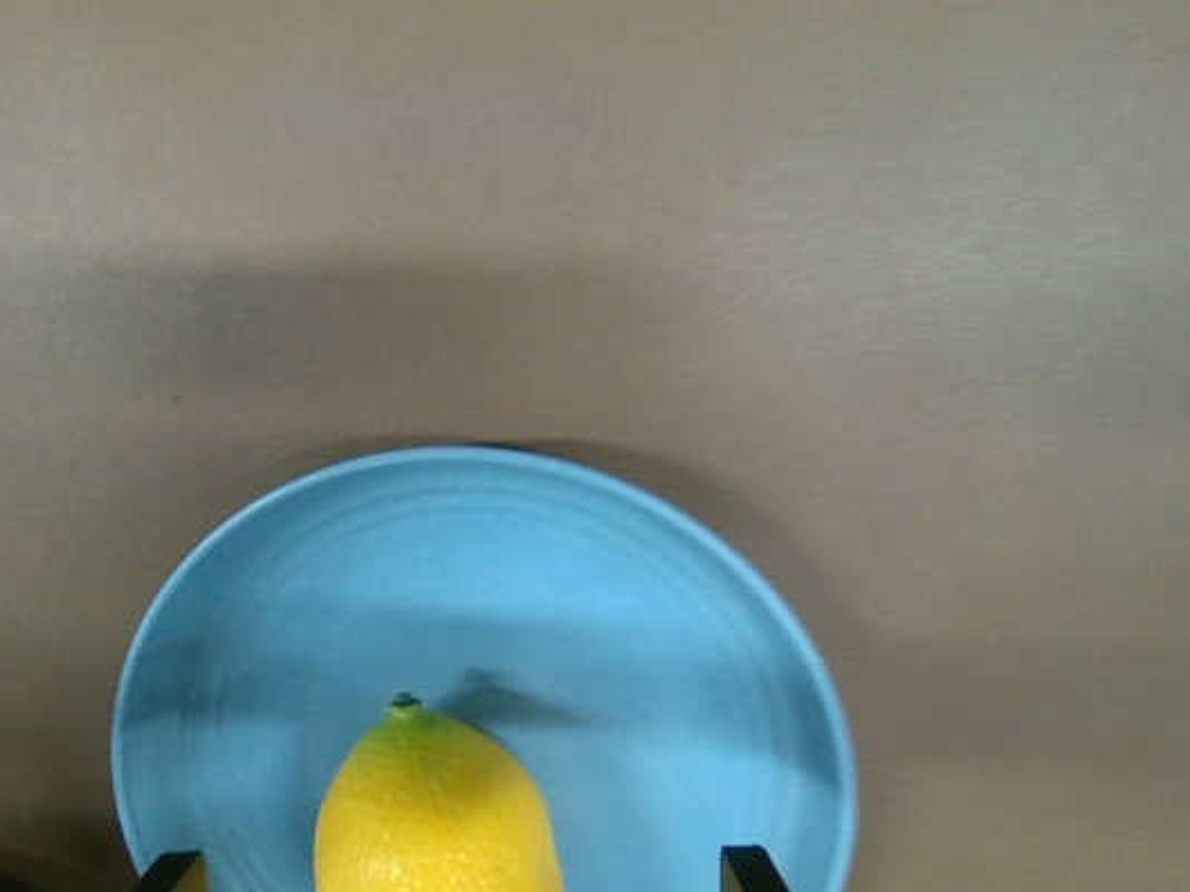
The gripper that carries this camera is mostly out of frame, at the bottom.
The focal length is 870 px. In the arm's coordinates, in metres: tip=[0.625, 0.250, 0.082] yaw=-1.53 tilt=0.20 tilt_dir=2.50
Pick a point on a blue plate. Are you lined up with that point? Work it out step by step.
Blue plate: pixel (510, 585)
Where the gripper would land: (517, 684)
Error right in the image ≈ -0.001 m
Error up in the image ≈ 0.029 m
Image right, in the arm's axes = (cos(yaw), sin(yaw)) = (cos(-1.53), sin(-1.53)) = (0.041, -0.999)
Image up, in the arm's axes = (-sin(yaw), cos(yaw)) = (0.999, 0.041)
Move = error right × image right + error up × image up = -0.001 × (0.041, -0.999) + 0.029 × (0.999, 0.041) = (0.029, 0.002) m
Target = tip + move = (0.625, 0.250) + (0.029, 0.002) = (0.654, 0.252) m
Distance to move = √(0.029² + 0.002²) = 0.029 m
Lined up (within 0.02 m)? 0.029 ≥ 0.02, so no
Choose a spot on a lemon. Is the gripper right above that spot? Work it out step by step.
Lemon: pixel (436, 859)
Where the gripper would land: (517, 684)
Error right in the image ≈ -0.012 m
Error up in the image ≈ -0.021 m
Image right, in the arm's axes = (cos(yaw), sin(yaw)) = (cos(-1.53), sin(-1.53)) = (0.041, -0.999)
Image up, in the arm's axes = (-sin(yaw), cos(yaw)) = (0.999, 0.041)
Move = error right × image right + error up × image up = -0.012 × (0.041, -0.999) + (-0.021) × (0.999, 0.041) = (-0.021, 0.011) m
Target = tip + move = (0.625, 0.250) + (-0.021, 0.011) = (0.604, 0.261) m
Distance to move = √((-0.021)² + 0.011²) = 0.024 m
Lined up (within 0.02 m)? 0.024 ≥ 0.02, so no
